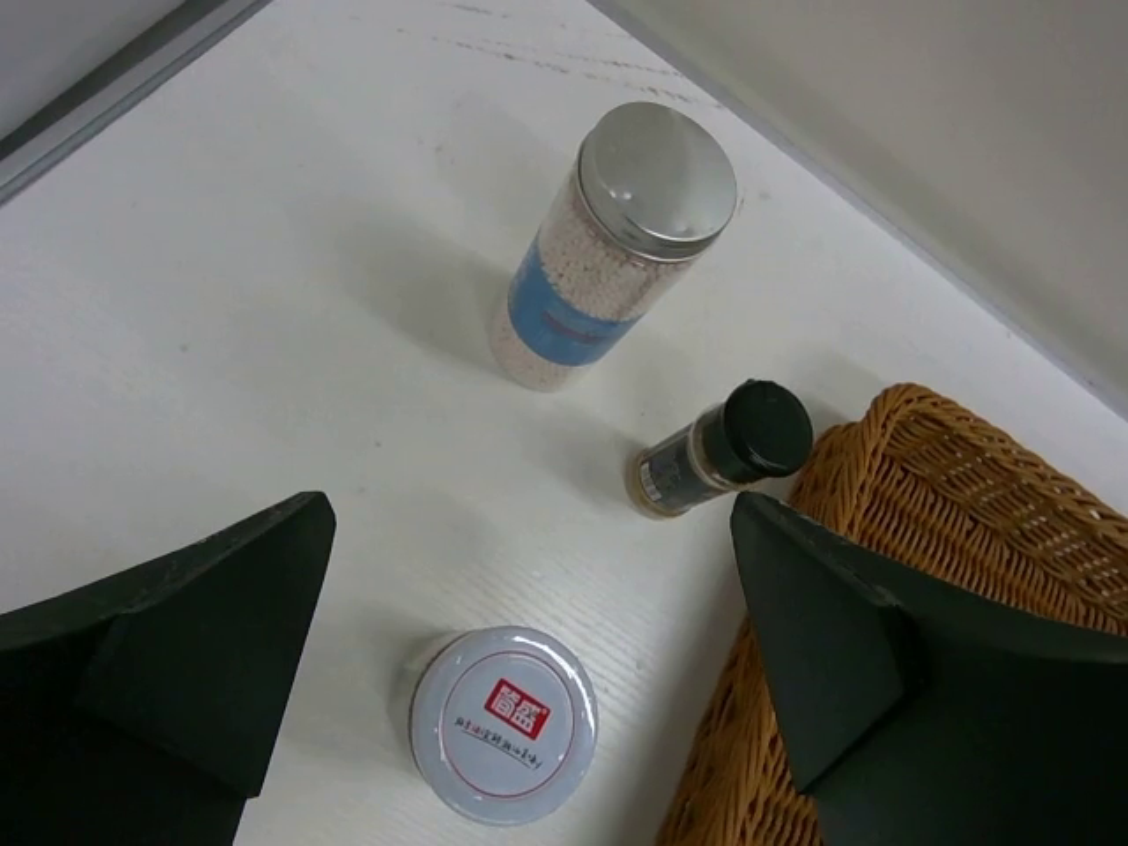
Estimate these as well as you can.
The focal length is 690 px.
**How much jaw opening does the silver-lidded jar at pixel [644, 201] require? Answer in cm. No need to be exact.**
5

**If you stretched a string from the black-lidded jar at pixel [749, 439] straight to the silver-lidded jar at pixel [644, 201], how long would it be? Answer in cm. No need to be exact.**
10

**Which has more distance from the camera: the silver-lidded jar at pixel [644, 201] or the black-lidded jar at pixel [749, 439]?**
black-lidded jar

